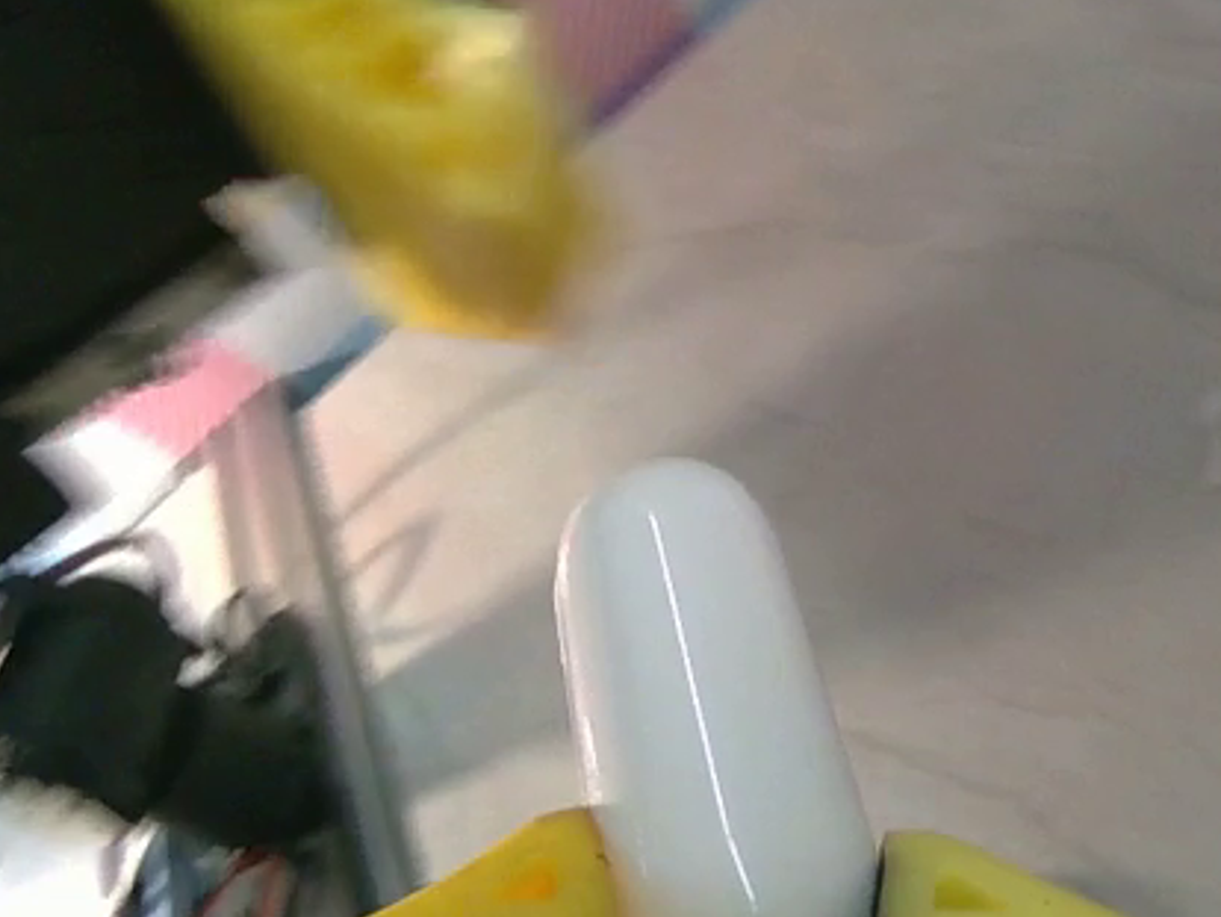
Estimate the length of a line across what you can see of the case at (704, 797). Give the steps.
Real size ≈ 2.0 cm
Endpoints: (595, 818), (850, 771)
Apparent size = √((850 − 595)² + (818 − 771)²) = 259 px
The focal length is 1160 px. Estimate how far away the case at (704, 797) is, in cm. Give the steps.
Depth = focal length × real size ÷ apparent size = 1160 × 2.0 ÷ 259 = 9.0 cm
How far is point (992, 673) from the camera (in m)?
0.361
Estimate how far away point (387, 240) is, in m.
0.130
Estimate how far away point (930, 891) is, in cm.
7.9
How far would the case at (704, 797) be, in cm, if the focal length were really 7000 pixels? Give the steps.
Depth = focal length × real size ÷ apparent size = 7000 × 2.0 ÷ 259 = 54.1 cm
